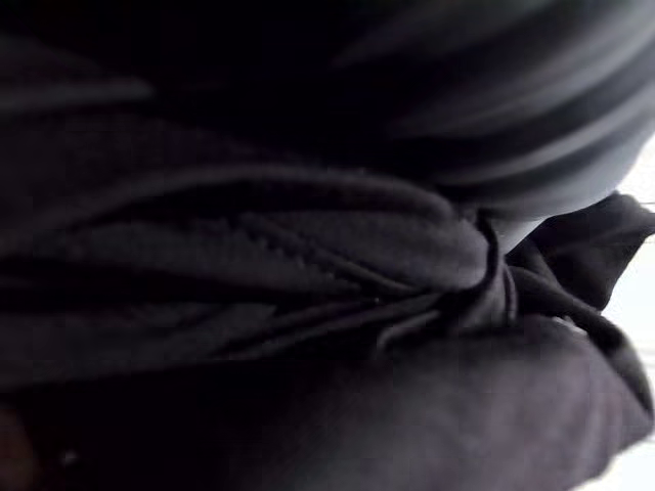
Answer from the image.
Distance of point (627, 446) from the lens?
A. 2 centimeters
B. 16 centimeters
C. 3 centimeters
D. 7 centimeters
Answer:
D.
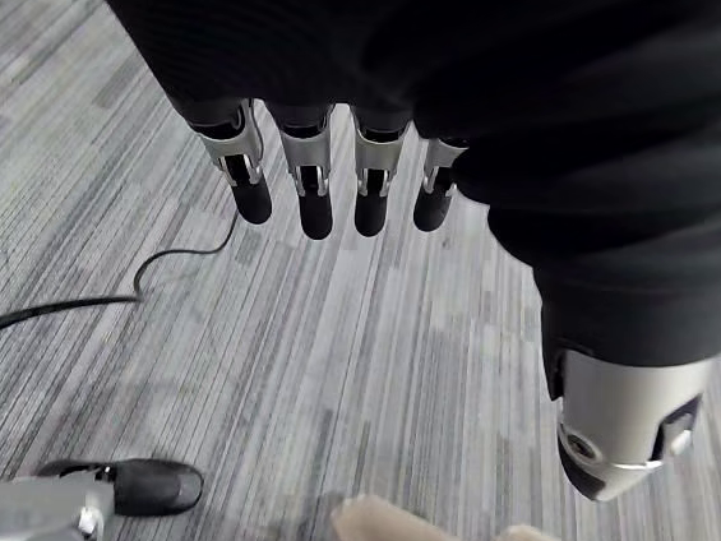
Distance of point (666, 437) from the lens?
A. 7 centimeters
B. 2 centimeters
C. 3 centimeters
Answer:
A.
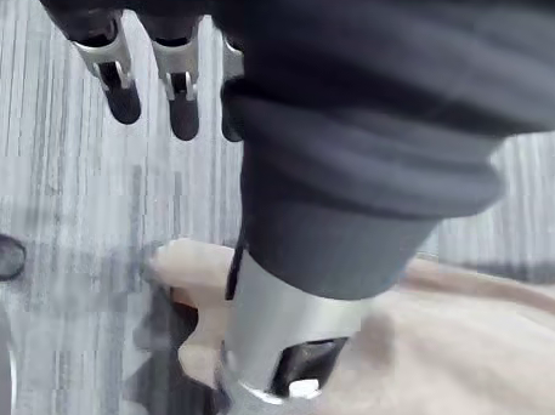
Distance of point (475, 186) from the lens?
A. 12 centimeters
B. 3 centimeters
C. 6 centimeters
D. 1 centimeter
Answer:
C.
